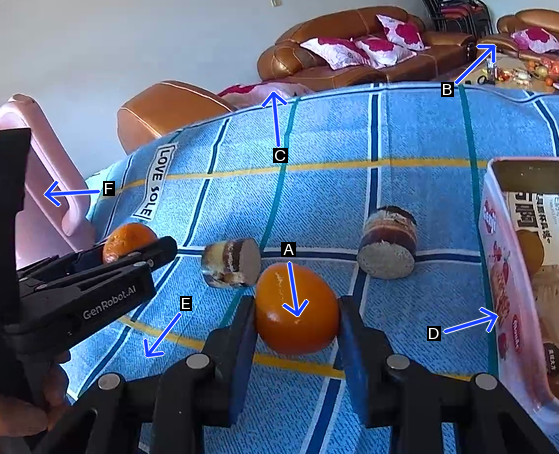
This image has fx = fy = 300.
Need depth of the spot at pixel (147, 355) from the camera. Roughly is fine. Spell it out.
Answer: eighteen centimetres
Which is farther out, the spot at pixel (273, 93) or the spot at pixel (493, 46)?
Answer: the spot at pixel (493, 46)
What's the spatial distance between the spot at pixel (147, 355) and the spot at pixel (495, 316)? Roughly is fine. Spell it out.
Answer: twenty-two centimetres
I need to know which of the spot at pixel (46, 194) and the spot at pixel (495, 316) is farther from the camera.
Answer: the spot at pixel (46, 194)
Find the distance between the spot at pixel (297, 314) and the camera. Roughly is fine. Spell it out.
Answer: ten centimetres
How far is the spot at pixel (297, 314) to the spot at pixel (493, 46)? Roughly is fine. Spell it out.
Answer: three hundred thirty-eight centimetres
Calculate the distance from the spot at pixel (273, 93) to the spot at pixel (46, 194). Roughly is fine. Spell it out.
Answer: one hundred seventeen centimetres
